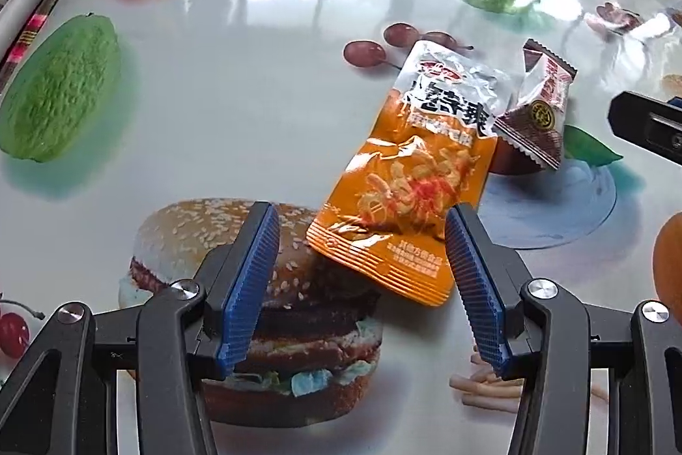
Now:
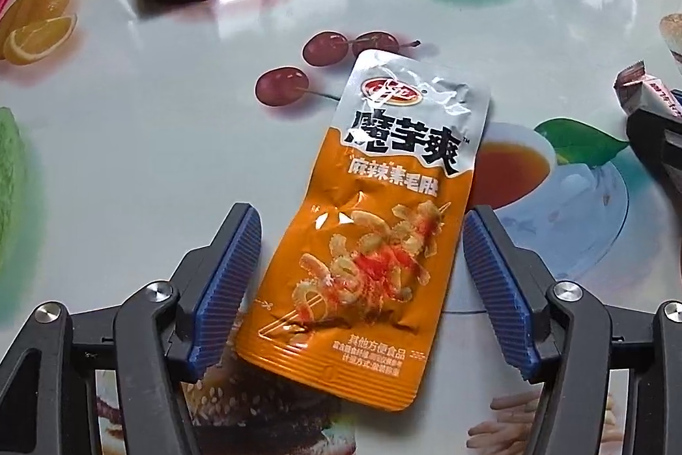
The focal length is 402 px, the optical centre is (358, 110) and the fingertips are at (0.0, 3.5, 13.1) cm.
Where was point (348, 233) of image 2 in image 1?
[405, 162]
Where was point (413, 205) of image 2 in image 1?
[454, 150]
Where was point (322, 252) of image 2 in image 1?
[384, 173]
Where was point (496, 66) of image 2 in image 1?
[525, 76]
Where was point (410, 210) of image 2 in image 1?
[452, 153]
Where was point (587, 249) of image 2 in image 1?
[579, 223]
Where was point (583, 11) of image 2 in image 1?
[602, 57]
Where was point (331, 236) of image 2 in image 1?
[391, 163]
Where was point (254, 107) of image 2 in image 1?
[340, 64]
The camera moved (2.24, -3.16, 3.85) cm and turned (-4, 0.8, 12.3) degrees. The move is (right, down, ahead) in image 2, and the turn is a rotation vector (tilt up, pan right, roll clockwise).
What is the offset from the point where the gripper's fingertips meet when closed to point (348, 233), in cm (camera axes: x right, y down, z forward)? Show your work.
Match in image 1: (405, 162)
Lens distortion: small
Without the rotation = (405, 162) rotated by (4, -0.8, -12.3) degrees = (406, 123)
Parallax in y = 123 - 233 = -110 px
Pixels from centre = 123 - 110 = 13 px
Depth = (focal length × move down - pixels from centre × move ahead) / parallax = (402 × (-3.16) - 13 × 3.85) / (-110) = (-1270.32 - 50.05) / (-110) = -1320.37 / (-110) = 12.0 cm
Right of the camera = (x - centre x) × depth / focal length = (348 - 358) × 12.0 / 402 = -0.3 cm
Down from the camera = (y - centre y) × depth / focal length = (233 - 110) × 12.0 / 402 = 3.7 cm
Offset = (right, down, depth) - fingertips = (-0.3, 3.7, 12.0) - (0.0, 3.5, 13.1) = (-0.3, 0.2, -1.1) cm
Would the fingertips close on that exact spot? yes
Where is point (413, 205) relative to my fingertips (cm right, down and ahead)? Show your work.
Match in image 1: (454, 150)
Lens distortion: small
Without the rotation = (454, 150) rotated by (4, -0.8, -12.3) degrees = (451, 101)
Parallax in y = 101 - 205 = -104 px
Pixels from centre = 101 - 110 = -9 px
Depth = (focal length × move down - pixels from centre × move ahead) / parallax = (402 × (-3.16) - (-9) × 3.85) / (-104) = (-1270.32 - (-34.65)) / (-104) = -1235.67 / (-104) = 11.9 cm
Right of the camera = (x - centre x) × depth / focal length = (413 - 358) × 11.9 / 402 = 1.6 cm
Down from the camera = (y - centre y) × depth / focal length = (205 - 110) × 11.9 / 402 = 2.8 cm
Offset = (right, down, depth) - fingertips = (1.6, 2.8, 11.9) - (0.0, 3.5, 13.1) = (1.6, -0.7, -1.2) cm
Would the fingertips close on that exact spot? yes
